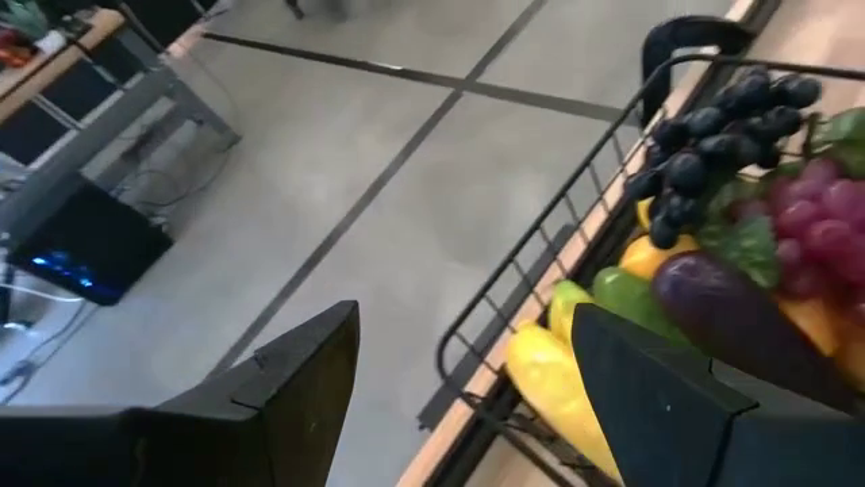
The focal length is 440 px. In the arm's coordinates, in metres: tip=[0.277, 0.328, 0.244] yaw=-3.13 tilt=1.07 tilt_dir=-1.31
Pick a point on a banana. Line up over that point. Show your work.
Banana: at (554, 386)
Spot straight below the gripper: (571, 444)
Offset right in the picture ≈ -0.003 m
Offset up in the picture ≈ 0.026 m
Picture right, in the arm's axes = (cos(yaw), sin(yaw)) = (cos(-3.13), sin(-3.13)) = (-1.000, -0.012)
Picture up, in the arm's axes = (-sin(yaw), cos(yaw)) = (0.012, -1.000)
Move = offset right * picture right + offset up * picture up = -0.003 * (-1.000, -0.012) + 0.026 * (0.012, -1.000) = (0.003, -0.026) m
Goal = tip + move = (0.277, 0.328) + (0.003, -0.026) = (0.280, 0.302) m
Length of the move = sqrt(0.003^2 + (-0.026)^2) = 0.026 m
Lined up before the move (within 0.02 m)? 0.026 >= 0.02, so no
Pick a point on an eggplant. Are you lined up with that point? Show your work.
Eggplant: at (744, 305)
Spot straight below the gripper: (571, 444)
Offset right in the picture ≈ 0.088 m
Offset up in the picture ≈ 0.048 m
Picture right, in the arm's axes = (cos(yaw), sin(yaw)) = (cos(-3.13), sin(-3.13)) = (-1.000, -0.012)
Picture up, in the arm's axes = (-sin(yaw), cos(yaw)) = (0.012, -1.000)
Move = offset right * picture right + offset up * picture up = 0.088 * (-1.000, -0.012) + 0.048 * (0.012, -1.000) = (-0.087, -0.049) m
Goal = tip + move = (0.277, 0.328) + (-0.087, -0.049) = (0.190, 0.279) m
Length of the move = sqrt((-0.087)^2 + (-0.049)^2) = 0.100 m
Lined up (within 0.02 m)? 0.100 >= 0.02, so no
